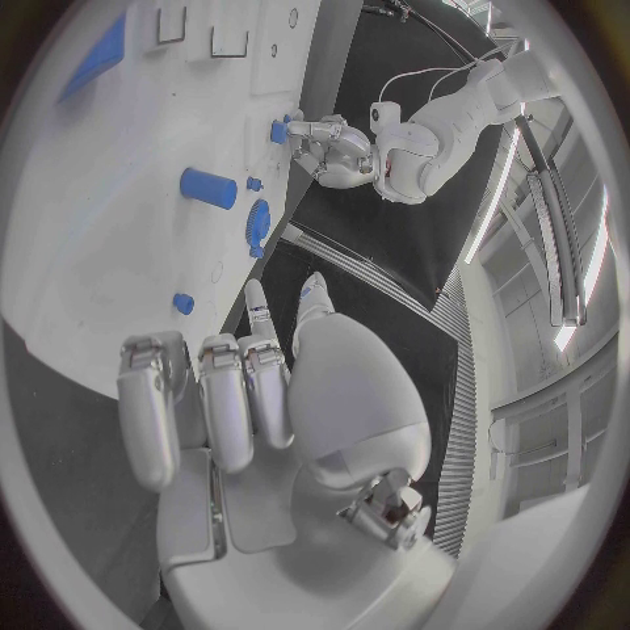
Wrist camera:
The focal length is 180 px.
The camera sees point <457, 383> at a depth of 1006mm.
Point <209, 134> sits 94mm from the camera.
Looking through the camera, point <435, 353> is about 985mm away.
